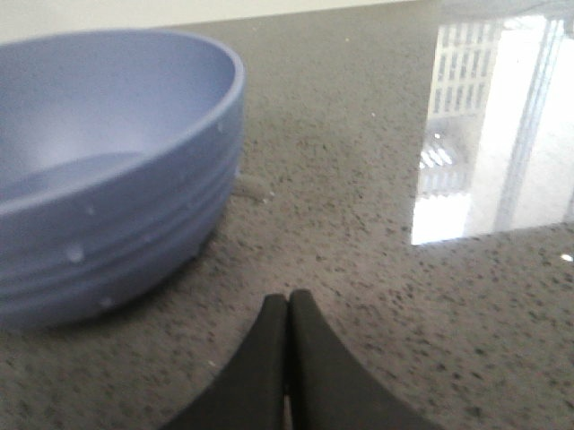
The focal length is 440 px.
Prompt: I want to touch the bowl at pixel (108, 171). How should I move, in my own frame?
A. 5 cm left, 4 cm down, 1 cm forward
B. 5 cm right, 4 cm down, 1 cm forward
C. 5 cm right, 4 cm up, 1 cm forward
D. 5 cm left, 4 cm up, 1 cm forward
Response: D

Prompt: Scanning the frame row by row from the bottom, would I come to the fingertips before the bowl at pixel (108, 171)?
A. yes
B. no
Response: A

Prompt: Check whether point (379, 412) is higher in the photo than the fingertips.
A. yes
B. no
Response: B

